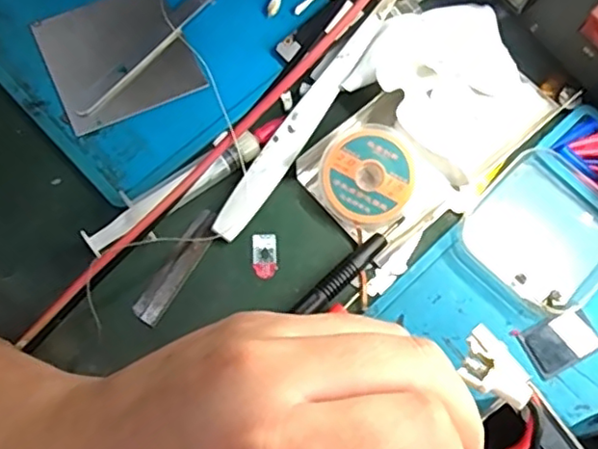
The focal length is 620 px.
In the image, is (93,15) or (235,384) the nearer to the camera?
(235,384)

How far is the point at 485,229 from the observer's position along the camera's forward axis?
0.286 meters

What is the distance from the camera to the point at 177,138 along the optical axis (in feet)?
0.950

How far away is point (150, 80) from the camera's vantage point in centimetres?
29.9

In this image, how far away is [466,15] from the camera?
1.004 ft

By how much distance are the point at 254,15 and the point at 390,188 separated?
11.4 centimetres

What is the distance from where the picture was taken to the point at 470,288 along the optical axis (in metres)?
0.277

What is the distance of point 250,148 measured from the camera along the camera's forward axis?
0.283 meters

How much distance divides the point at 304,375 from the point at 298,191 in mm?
143

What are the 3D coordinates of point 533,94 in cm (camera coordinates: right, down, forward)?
(11.7, -6.5, 31.0)

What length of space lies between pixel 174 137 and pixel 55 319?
9.7cm

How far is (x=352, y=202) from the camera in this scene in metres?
0.279

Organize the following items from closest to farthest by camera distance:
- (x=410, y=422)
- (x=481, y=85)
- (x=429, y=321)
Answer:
(x=410, y=422) → (x=429, y=321) → (x=481, y=85)

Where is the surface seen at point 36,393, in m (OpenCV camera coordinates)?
(-0.084, 0.054, 0.196)

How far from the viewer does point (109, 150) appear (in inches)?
11.24

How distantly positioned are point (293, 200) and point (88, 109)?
106 mm

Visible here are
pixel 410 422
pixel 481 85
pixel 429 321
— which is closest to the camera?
pixel 410 422

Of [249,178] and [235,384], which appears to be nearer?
[235,384]

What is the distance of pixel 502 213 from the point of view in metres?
0.288

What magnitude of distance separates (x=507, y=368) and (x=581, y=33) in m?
0.168

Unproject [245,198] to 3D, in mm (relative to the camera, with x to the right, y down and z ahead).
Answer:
(-24, -12, 279)

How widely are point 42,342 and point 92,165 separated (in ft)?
0.269

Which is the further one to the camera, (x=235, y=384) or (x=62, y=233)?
(x=62, y=233)
